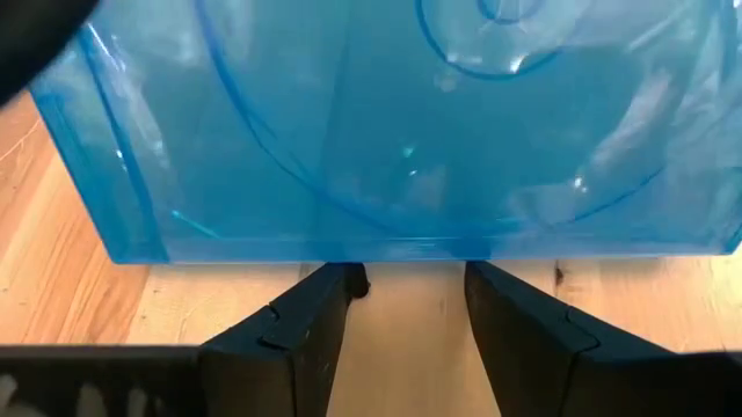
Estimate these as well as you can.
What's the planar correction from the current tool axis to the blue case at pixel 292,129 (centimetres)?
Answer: left: 3.6 cm / up: 3.9 cm
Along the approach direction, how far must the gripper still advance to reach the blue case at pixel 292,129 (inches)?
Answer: approx. 1.0 in
